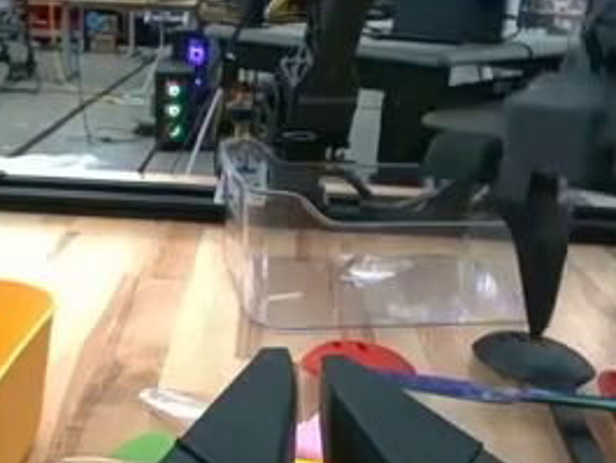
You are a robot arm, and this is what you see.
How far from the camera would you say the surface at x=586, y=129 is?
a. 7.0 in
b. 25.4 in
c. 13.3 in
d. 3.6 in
c. 13.3 in

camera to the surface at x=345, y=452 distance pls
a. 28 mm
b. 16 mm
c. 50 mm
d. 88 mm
d. 88 mm

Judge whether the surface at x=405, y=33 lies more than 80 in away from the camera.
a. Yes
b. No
b. No

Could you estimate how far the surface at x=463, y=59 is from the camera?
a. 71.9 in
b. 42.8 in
b. 42.8 in

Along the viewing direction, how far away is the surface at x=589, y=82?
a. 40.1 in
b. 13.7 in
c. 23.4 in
b. 13.7 in

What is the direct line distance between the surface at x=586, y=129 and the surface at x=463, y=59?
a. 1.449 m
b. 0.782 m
b. 0.782 m

